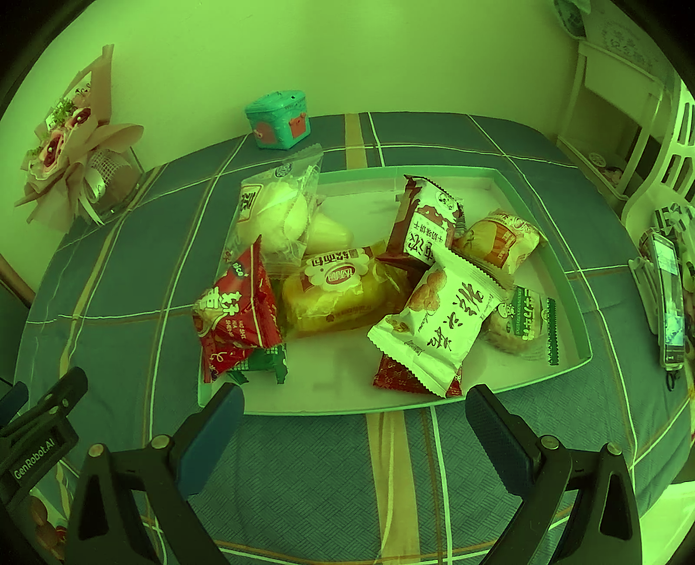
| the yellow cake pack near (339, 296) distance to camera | 7 inches |
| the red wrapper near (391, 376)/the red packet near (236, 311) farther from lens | The red wrapper |
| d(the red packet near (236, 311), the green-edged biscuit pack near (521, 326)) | 7 inches |
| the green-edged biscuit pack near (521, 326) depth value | 6 inches |
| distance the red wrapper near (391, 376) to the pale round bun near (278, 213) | 5 inches |
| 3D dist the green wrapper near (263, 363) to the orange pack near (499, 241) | 7 inches |
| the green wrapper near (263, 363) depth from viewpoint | 6 inches |
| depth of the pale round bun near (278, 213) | 7 inches |
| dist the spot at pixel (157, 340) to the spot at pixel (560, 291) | 15 inches |
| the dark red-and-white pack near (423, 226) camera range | 7 inches |
